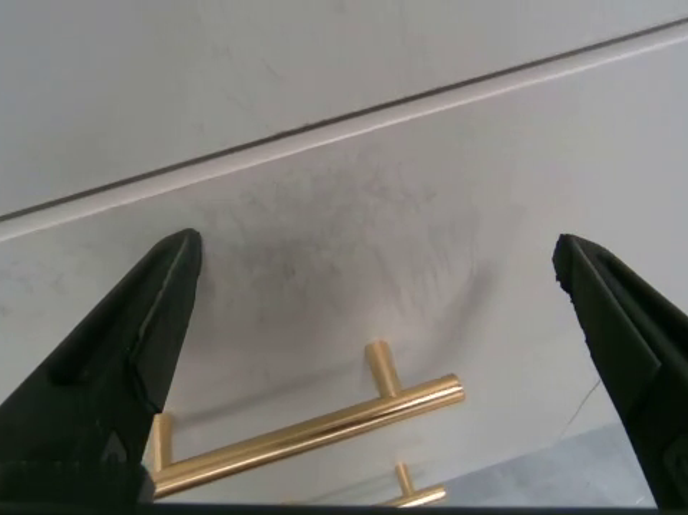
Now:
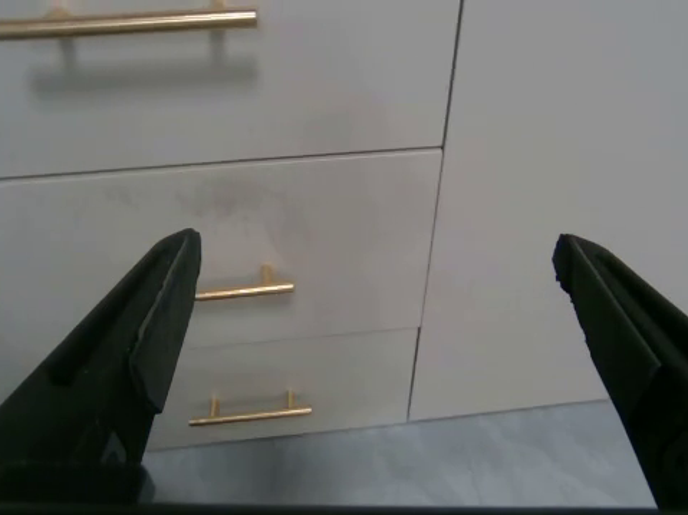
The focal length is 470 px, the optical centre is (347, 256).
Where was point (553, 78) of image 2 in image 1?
out of view
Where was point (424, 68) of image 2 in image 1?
out of view
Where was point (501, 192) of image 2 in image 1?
out of view
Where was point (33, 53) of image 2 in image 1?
out of view
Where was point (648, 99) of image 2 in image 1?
out of view
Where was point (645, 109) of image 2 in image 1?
out of view
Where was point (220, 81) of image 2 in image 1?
out of view
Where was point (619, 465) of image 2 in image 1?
out of view
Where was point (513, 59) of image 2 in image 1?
out of view
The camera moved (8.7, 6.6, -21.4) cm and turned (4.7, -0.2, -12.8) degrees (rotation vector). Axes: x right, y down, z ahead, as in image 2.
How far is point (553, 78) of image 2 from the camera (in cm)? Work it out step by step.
Match in image 1: out of view, so can't triangulate
Depth by eye ≈ 33.8 cm
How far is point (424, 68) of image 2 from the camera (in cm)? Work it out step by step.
Match in image 1: out of view, so can't triangulate
Depth by eye ≈ 32.0 cm
